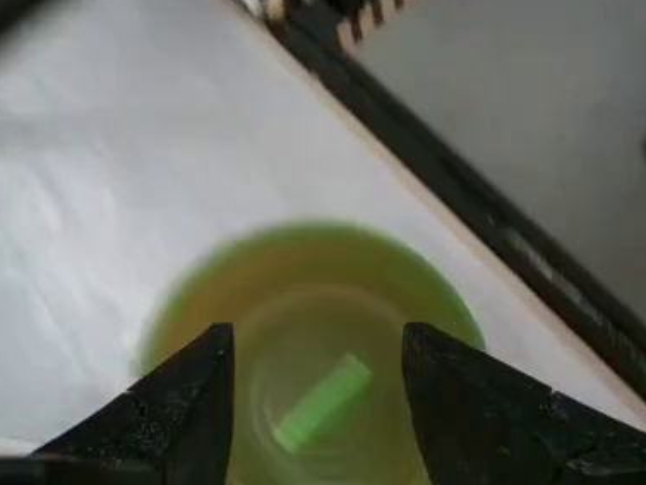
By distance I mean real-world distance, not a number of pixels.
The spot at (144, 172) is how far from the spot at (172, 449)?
about 23.9 cm
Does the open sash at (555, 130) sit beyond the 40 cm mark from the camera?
This photo doesn't show any open sash.
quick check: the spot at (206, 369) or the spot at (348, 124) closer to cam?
the spot at (206, 369)
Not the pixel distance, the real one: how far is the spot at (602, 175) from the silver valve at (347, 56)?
I can't answer that: there isn't a silver valve in the photo.
